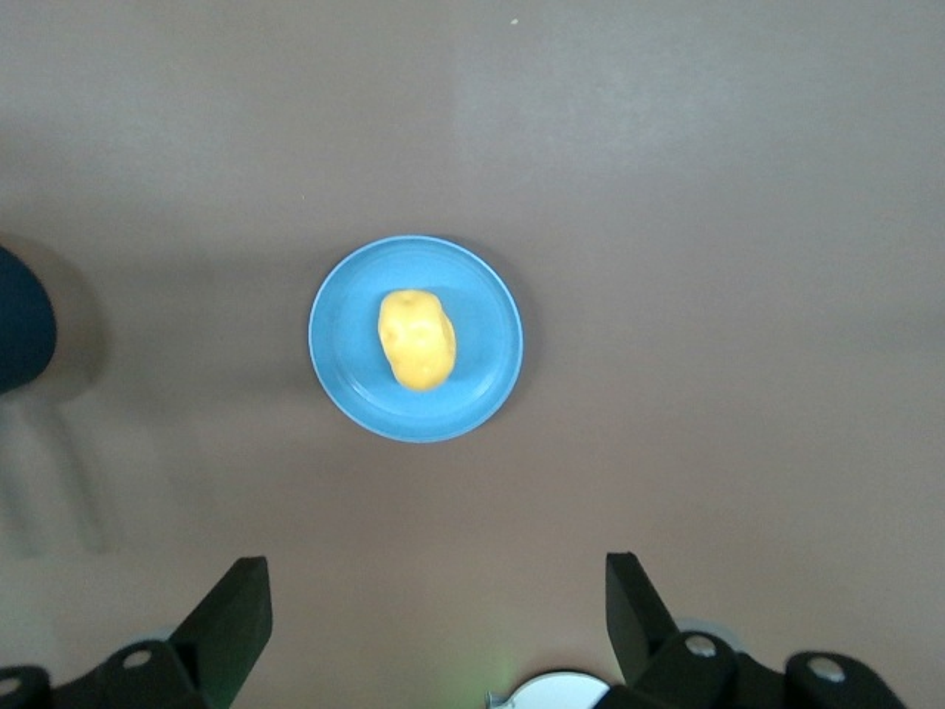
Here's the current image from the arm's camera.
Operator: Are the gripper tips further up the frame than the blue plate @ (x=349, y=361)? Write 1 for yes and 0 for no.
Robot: 0.
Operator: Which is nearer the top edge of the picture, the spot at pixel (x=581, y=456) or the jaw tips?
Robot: The spot at pixel (x=581, y=456).
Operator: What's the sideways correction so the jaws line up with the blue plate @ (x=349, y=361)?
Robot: Left: 0.10m.
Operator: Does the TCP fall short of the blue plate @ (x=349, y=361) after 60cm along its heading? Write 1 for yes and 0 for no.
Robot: 0
